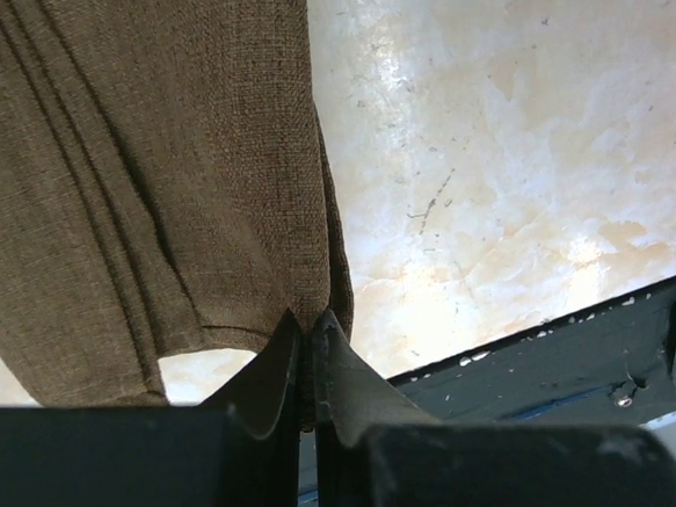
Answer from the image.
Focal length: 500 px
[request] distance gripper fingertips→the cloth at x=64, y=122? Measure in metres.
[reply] 0.106m
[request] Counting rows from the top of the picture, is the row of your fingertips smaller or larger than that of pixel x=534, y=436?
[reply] smaller
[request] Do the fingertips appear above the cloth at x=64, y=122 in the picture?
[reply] no
